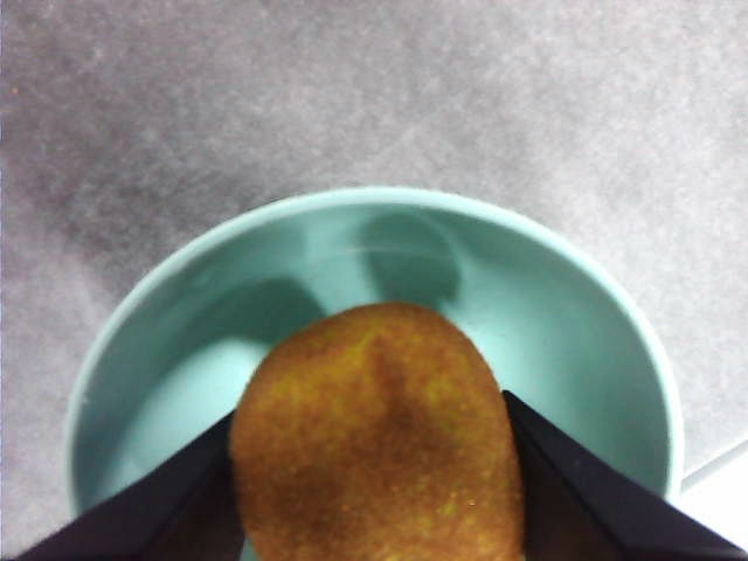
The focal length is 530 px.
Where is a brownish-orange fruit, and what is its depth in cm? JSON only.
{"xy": [372, 444], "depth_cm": 7.9}
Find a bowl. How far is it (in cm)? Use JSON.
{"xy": [562, 336], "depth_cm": 11.7}
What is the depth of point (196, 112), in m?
0.139
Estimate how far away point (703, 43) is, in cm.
14.1
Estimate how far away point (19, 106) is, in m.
0.137
